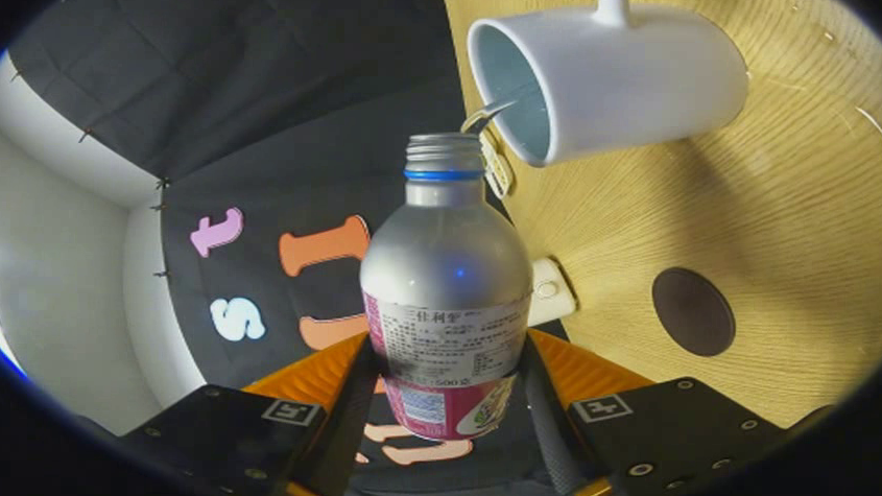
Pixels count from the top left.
[INFO] width of the bottle at (x=444, y=276): 57 mm
